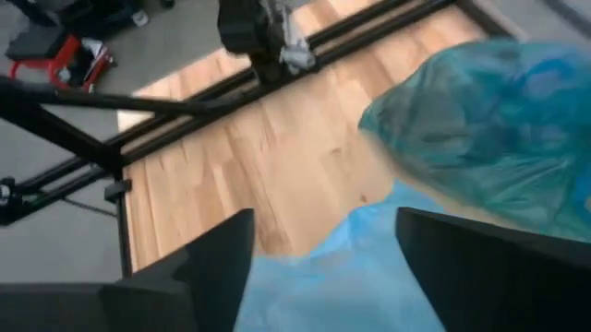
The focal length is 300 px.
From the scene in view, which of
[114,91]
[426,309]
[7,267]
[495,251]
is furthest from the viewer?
[114,91]

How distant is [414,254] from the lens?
9.6 centimetres

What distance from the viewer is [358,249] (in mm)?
426

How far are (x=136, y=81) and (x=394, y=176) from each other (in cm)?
197.2

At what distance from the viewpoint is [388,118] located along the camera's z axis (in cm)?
43.0

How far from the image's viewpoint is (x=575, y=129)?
1.056 feet

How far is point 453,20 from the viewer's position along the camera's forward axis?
0.542 meters

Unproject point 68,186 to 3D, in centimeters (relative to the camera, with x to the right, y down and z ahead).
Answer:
(-46.7, 3.8, 60.7)

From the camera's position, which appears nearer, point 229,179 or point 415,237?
point 415,237

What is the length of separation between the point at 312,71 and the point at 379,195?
0.276 metres

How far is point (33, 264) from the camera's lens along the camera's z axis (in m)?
1.558

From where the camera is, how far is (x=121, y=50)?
209.2 centimetres

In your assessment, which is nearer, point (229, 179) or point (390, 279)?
point (390, 279)

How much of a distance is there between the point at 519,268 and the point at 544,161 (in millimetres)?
373

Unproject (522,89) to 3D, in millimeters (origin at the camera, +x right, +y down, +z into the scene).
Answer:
(273, -95, 359)

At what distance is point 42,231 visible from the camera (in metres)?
1.636

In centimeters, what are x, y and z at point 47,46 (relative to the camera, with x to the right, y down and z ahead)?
(-144.5, -70.5, 171.6)

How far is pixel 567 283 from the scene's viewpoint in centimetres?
5.2

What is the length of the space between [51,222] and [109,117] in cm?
67.6

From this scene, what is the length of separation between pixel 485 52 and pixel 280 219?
36.5 cm

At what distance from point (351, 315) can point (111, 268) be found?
1446 millimetres

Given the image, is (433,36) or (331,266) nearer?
(331,266)

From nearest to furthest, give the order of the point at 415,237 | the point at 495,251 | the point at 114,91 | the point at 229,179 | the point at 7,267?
the point at 495,251 < the point at 415,237 < the point at 229,179 < the point at 7,267 < the point at 114,91
